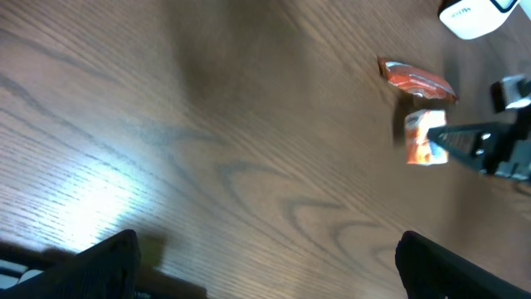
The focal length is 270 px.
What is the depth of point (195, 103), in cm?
33.0
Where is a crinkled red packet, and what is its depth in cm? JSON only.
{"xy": [423, 84], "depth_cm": 43.7}
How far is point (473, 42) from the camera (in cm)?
50.1
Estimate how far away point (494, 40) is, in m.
0.522
